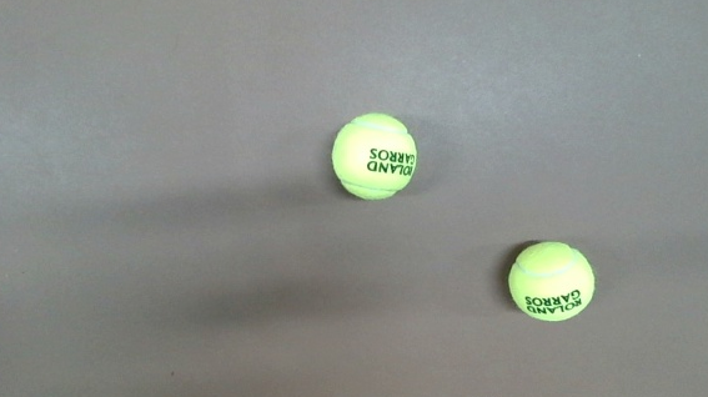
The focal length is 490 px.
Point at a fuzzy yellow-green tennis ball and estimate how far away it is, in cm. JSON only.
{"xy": [375, 152], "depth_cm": 36.0}
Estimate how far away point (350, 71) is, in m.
0.408
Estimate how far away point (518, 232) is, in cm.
43.6
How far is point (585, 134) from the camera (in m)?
0.417
